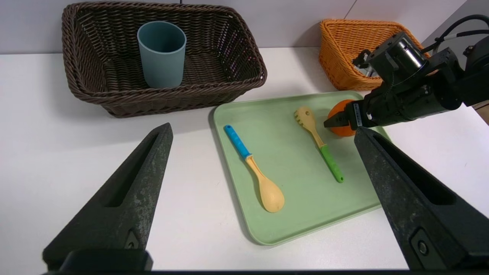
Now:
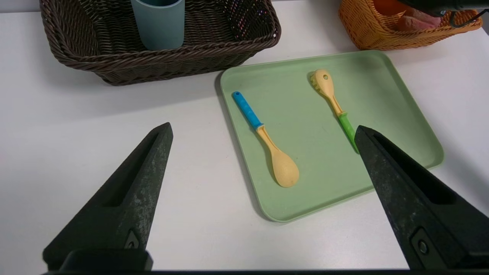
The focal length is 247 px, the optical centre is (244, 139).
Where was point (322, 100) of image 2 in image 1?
[305, 133]
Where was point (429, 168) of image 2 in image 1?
hidden
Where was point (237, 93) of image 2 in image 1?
[229, 126]
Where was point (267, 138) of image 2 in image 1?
[255, 166]
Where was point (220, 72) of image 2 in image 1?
[213, 108]
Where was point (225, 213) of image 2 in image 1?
[216, 236]
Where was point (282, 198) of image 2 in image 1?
[269, 222]
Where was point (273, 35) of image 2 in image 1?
[260, 77]
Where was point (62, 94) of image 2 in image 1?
[70, 125]
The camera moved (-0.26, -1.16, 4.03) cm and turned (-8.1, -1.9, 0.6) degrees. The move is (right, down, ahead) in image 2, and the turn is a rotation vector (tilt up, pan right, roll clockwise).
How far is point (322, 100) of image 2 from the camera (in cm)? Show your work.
In image 1: (305, 133)
Lens distortion: small
Corrected for the turn = (305, 133) rotated by (8.1, 1.9, -0.6) degrees = (314, 97)
Disparity in x = 314 - 322 = -8 px, too small to triangulate
Depth by eye ≈ 45.8 cm
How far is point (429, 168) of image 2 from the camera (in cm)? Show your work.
In image 1: hidden, so can't triangulate
Depth by eye ≈ 44.6 cm
